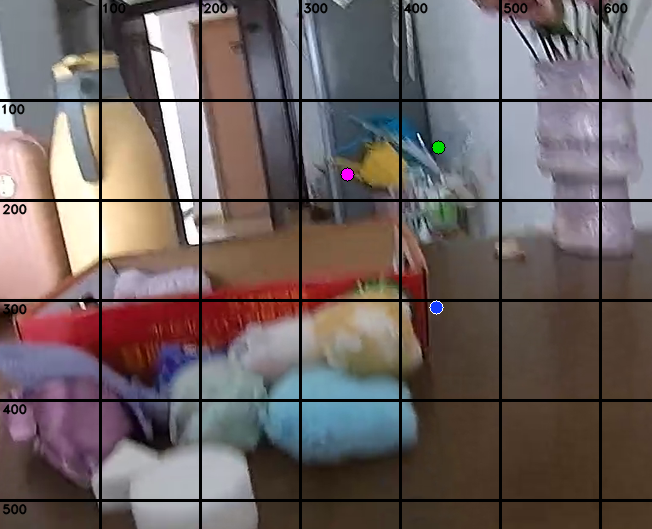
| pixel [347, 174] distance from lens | 318.3 cm |
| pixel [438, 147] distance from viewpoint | 311.6 cm |
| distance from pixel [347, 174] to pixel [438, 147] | 47.6 cm |
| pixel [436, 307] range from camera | 59.5 cm |
